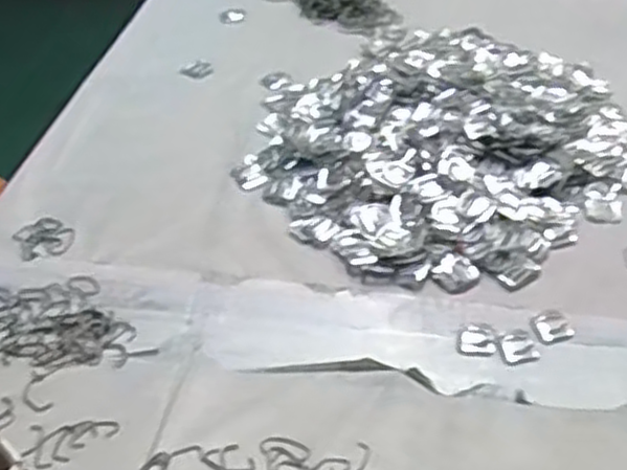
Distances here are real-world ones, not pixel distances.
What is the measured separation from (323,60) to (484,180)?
0.351m

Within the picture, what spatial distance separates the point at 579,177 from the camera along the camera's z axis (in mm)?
816

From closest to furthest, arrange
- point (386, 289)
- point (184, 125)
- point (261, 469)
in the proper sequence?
point (261, 469) → point (386, 289) → point (184, 125)

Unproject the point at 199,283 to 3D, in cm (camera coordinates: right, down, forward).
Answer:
(-10.5, 4.5, 74.3)

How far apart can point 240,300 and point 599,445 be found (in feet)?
1.093

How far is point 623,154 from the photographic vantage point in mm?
848

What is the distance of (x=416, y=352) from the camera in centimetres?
66.6

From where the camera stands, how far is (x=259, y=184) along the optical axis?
0.855 metres

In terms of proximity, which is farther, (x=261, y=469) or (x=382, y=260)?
(x=382, y=260)

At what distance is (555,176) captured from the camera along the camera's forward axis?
2.652 ft

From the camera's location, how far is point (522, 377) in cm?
64.0

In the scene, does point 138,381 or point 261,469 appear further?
point 138,381

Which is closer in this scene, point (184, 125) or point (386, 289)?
point (386, 289)

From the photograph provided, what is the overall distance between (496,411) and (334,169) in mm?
338

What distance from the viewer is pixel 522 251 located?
2.431 feet

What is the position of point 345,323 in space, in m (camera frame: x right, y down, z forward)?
(0.029, 0.079, 0.690)

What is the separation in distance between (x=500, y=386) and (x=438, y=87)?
1.285 feet

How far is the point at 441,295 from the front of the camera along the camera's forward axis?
717 mm

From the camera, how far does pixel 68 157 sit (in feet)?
2.964

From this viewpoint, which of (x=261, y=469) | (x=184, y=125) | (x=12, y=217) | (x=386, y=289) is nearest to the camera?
(x=261, y=469)

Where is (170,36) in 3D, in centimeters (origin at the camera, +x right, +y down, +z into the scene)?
(-19.7, -27.6, 112.5)

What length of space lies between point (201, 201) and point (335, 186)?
0.143m

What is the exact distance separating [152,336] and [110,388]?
62 mm
